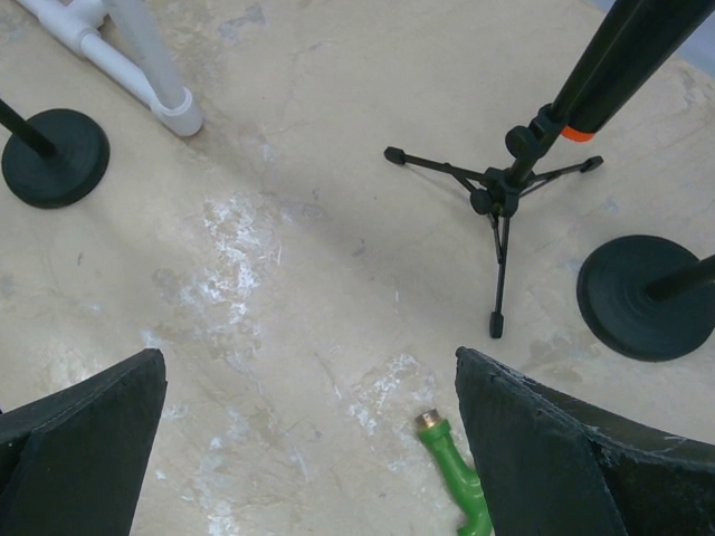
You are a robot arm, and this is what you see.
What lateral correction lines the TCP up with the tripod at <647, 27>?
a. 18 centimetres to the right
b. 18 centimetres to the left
a
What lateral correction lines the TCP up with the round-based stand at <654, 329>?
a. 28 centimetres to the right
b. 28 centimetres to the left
a
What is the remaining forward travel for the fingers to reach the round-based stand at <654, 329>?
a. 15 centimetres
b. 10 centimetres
a
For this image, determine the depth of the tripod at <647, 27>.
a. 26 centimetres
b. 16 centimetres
a
